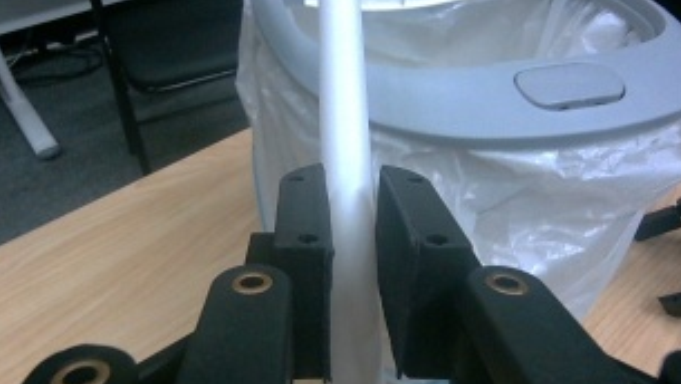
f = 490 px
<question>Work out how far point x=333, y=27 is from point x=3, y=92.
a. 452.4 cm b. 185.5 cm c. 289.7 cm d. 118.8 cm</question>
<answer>b. 185.5 cm</answer>
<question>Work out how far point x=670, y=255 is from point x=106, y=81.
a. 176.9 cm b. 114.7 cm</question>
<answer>a. 176.9 cm</answer>
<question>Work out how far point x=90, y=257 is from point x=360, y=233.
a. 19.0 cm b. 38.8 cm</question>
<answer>b. 38.8 cm</answer>
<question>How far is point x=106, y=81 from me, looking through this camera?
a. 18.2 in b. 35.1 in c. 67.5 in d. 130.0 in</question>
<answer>c. 67.5 in</answer>
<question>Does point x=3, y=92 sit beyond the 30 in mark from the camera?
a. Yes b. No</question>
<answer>a. Yes</answer>
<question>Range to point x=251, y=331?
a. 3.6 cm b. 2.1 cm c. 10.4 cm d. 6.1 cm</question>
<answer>d. 6.1 cm</answer>
